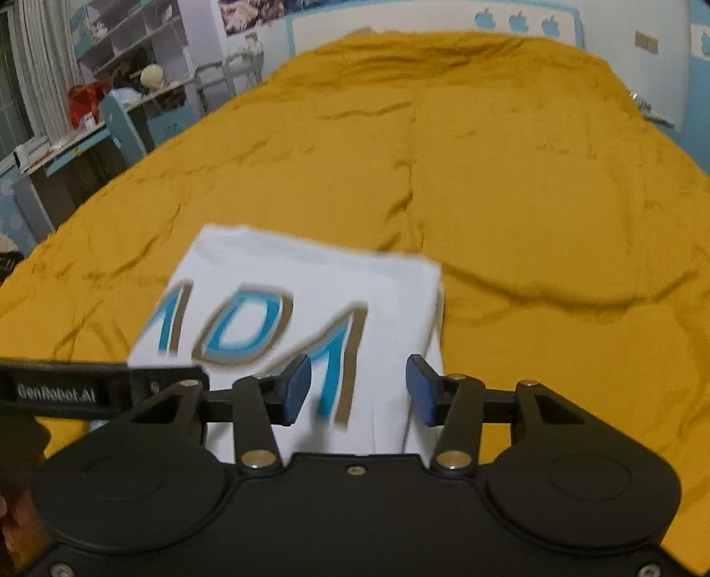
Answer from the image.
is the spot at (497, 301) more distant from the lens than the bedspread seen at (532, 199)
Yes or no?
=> No
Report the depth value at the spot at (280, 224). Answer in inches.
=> 13.6
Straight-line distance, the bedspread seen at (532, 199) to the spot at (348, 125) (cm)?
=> 43.5
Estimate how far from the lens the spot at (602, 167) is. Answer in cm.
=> 36.0
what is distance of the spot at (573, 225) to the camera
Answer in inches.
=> 10.7
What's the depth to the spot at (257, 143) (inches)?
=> 25.1
